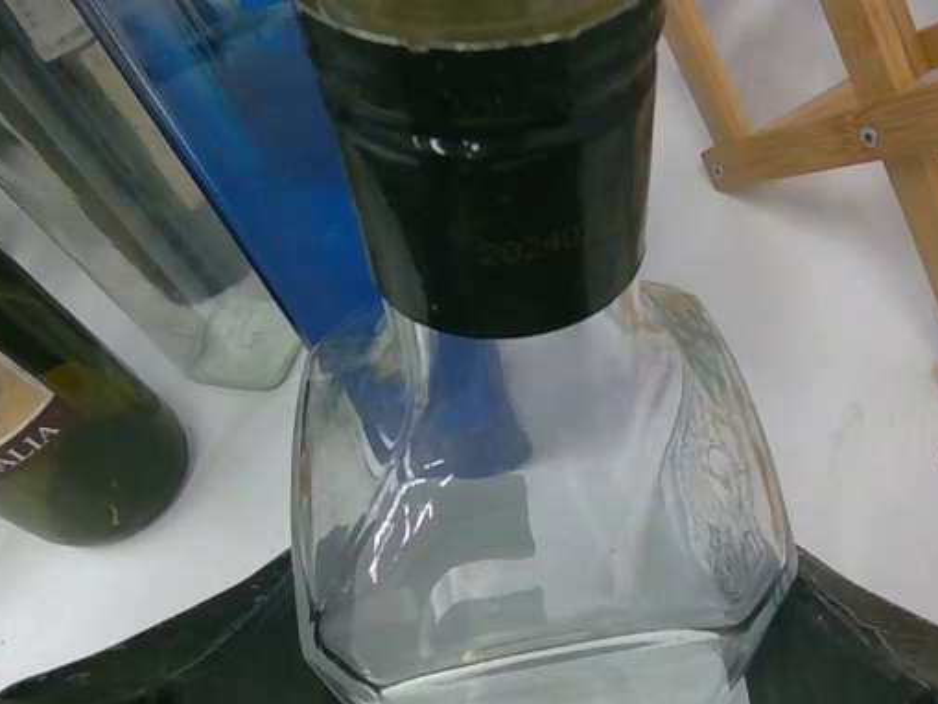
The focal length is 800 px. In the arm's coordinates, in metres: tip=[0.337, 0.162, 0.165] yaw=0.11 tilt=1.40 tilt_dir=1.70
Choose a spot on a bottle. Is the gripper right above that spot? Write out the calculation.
Bottle: at (537, 599)
Spot straight below the gripper: (549, 534)
Gap right in the picture ≈ 0.004 m
Gap up in the picture ≈ -0.028 m
Picture right, in the arm's axes = (cos(yaw), sin(yaw)) = (cos(0.11), sin(0.11)) = (0.994, 0.110)
Picture up, in the arm's axes = (-sin(yaw), cos(yaw)) = (-0.110, 0.994)
Move = gap right × picture right + gap up × picture up = 0.004 × (0.994, 0.110) + (-0.028) × (-0.110, 0.994) = (0.007, -0.027) m
Goal = tip + move = (0.337, 0.162) + (0.007, -0.027) = (0.344, 0.135) m
Distance to move = √(0.007² + (-0.027)²) = 0.028 m
Lined up (within 0.02 m)? 0.028 ≥ 0.02, so no
